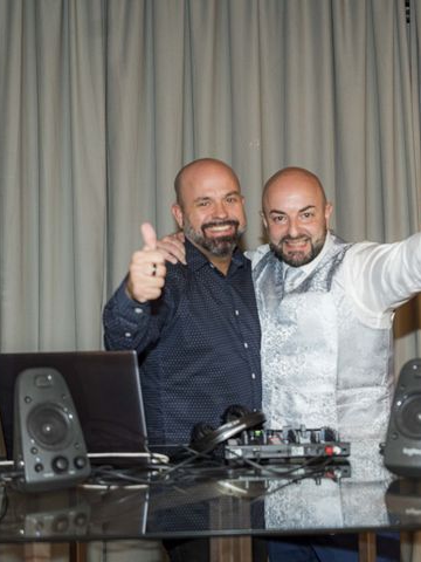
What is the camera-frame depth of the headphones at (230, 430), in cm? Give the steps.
Edges: (190, 447), (260, 411)
Physical size across the line of sight: about 16.3 cm
Size in pixels = sqrt((260 - 190)^2 + (447 - 411)^2) = 79 px
Focal length: about 870 px
Depth = focal length * physical size / size in pixels = 870 * 16.3 / 79 = 179.5 cm
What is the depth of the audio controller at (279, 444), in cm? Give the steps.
Edges: (224, 449), (350, 444)
Physical size across the line of sight: about 25.5 cm
Size in pixels = sqrt((350 - 224)^2 + (449 - 444)^2) = 126 px
Depth = focal length * physical size / size in pixels = 870 * 25.5 / 126 = 176.1 cm
